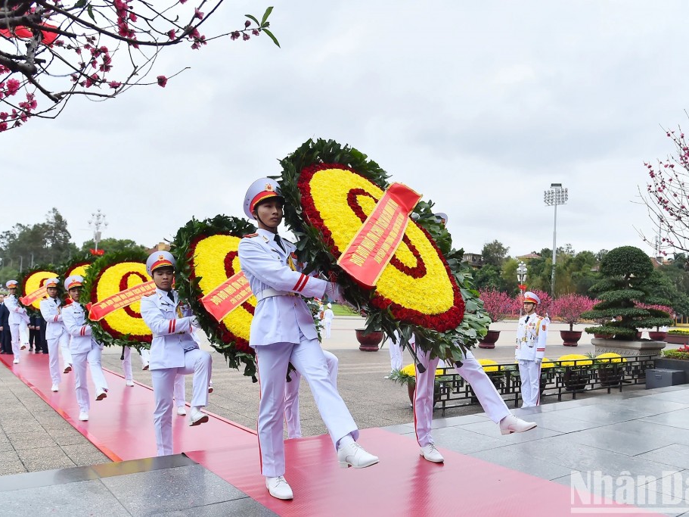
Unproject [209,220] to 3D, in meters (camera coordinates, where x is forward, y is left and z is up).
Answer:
(5.94, 1.43, 0.40)

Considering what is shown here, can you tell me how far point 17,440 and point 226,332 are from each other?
3.68m

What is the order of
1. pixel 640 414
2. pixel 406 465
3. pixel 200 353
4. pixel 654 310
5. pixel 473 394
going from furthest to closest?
1. pixel 654 310
2. pixel 473 394
3. pixel 640 414
4. pixel 200 353
5. pixel 406 465

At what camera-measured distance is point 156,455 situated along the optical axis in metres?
6.11

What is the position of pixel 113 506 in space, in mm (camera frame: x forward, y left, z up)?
(3390, 1394, -1494)

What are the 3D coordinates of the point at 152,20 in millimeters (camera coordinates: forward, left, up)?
(3045, 1043, 1293)

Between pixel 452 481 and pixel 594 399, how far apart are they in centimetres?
552

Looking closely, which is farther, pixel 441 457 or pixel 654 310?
pixel 654 310

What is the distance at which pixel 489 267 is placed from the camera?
232 ft

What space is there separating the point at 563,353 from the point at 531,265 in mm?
60716

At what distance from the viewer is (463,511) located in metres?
3.61

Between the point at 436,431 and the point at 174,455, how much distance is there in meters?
2.74

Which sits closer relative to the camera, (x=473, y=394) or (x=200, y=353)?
(x=200, y=353)

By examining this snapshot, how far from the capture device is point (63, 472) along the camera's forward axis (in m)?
3.94

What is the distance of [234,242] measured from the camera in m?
5.99

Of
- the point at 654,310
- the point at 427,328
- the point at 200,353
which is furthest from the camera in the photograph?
the point at 654,310

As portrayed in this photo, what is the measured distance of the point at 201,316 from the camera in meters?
5.21

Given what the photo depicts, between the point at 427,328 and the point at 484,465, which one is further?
the point at 484,465

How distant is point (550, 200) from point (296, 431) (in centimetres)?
5678

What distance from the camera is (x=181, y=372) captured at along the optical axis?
5.76 metres

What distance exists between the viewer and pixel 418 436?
4.71 m

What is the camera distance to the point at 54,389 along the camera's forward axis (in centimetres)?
1012

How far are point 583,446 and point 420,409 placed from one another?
1994 mm
